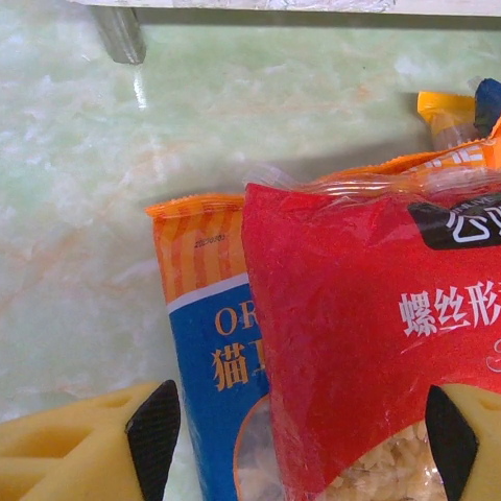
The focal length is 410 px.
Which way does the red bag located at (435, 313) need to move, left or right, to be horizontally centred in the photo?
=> left
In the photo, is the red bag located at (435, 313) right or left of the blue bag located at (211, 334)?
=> right
